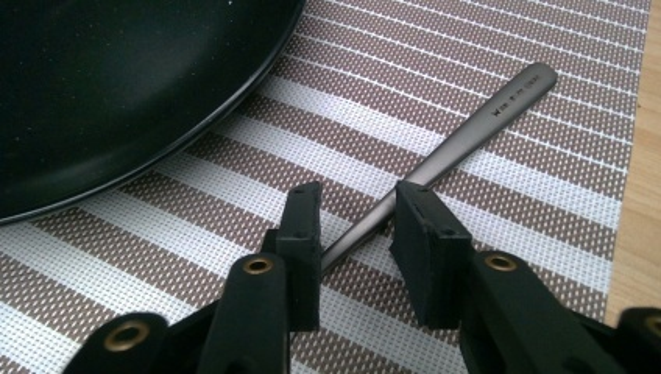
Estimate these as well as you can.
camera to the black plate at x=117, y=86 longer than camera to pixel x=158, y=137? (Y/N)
Y
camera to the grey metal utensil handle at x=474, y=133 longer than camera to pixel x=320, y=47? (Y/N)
N
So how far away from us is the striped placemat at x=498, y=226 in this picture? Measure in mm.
113mm
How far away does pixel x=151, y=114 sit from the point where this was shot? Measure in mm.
117mm
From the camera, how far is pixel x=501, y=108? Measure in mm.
124mm
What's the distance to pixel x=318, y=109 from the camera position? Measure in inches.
5.2in
